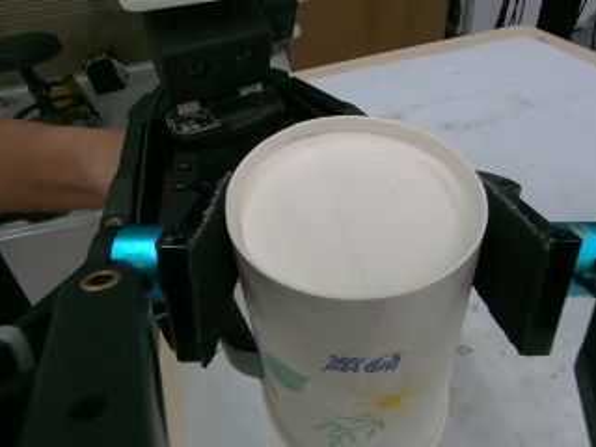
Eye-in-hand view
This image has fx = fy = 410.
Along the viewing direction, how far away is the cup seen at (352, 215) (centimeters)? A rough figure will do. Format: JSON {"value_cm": 8}
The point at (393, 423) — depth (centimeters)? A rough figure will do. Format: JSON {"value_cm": 10}
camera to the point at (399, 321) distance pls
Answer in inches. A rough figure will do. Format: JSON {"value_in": 3}
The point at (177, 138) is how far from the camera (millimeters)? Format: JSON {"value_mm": 164}
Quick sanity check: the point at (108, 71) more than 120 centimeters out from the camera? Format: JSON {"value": true}
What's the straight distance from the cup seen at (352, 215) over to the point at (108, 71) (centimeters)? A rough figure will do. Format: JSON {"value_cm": 247}
